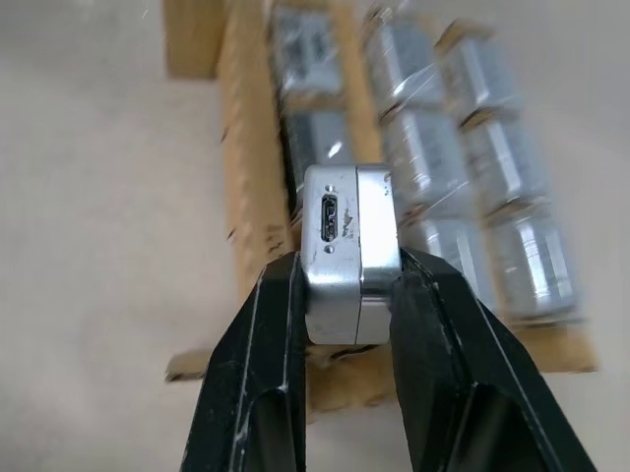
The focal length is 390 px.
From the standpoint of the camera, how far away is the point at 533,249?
0.156 m

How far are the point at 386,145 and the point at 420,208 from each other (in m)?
0.031

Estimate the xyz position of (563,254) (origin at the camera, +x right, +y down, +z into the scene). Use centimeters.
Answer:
(10.4, 0.8, 15.9)

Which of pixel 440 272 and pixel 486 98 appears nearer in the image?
pixel 440 272

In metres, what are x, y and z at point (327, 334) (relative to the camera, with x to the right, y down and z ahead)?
(0.004, 0.025, 0.099)

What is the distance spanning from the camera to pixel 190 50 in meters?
0.168

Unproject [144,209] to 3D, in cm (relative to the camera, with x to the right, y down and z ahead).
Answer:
(-6.7, -1.0, 15.8)

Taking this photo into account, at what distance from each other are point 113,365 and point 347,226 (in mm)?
102

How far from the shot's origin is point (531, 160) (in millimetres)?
166

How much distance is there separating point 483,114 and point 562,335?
0.325 feet

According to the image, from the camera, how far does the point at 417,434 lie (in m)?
0.069

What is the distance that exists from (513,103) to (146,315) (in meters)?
0.180

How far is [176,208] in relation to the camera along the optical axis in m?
0.161

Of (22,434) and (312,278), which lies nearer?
(312,278)

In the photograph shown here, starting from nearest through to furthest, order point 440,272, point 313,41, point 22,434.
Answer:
point 440,272
point 22,434
point 313,41

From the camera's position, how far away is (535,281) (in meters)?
0.149

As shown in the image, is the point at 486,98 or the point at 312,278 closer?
the point at 312,278

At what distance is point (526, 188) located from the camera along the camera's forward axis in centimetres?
16.6

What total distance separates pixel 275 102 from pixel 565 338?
143mm

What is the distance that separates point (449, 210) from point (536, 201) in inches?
1.81

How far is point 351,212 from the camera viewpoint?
3.63 inches

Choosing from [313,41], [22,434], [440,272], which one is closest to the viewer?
[440,272]

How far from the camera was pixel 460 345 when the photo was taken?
0.061 m
